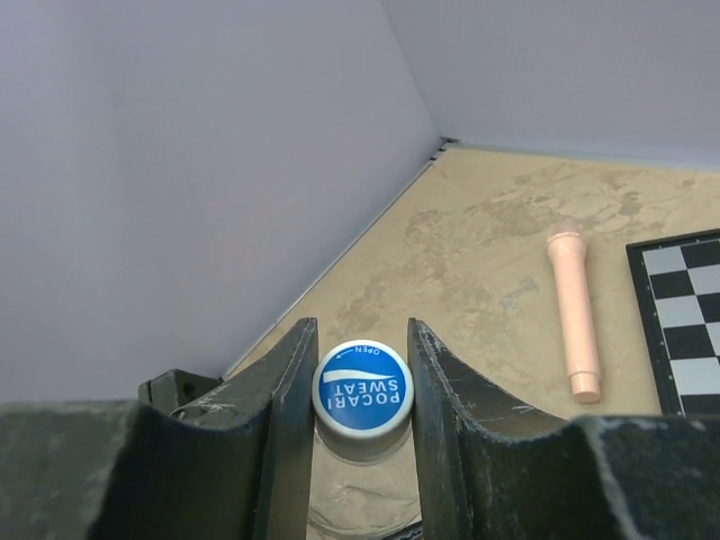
How wide must the gripper open to fit around the white cap at (x=363, y=390)?
0.026 meters
What's the camera depth reading for the white cap at (x=363, y=390)?
Options: 0.236 meters | 0.463 meters | 0.120 meters
0.120 meters
